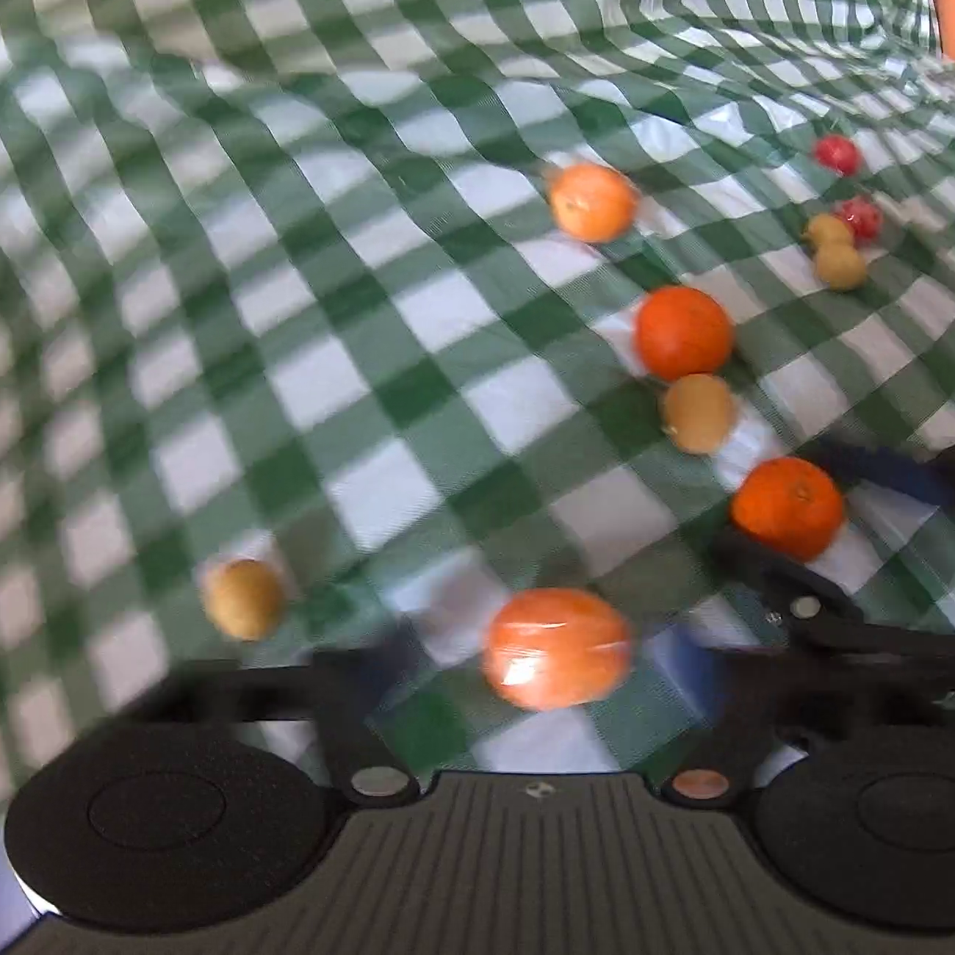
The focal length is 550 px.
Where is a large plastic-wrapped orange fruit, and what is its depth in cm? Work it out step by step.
Location: (557, 644)
Opposite edges: (485, 649), (630, 649)
Size in the image = 630 − 485 = 145 px
Actual size ≈ 3.9 cm
Depth = focal length × actual size / size in the image = 550 × 3.9 / 145 = 14.8 cm
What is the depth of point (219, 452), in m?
0.186
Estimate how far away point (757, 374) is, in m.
0.202
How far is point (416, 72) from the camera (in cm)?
21.8
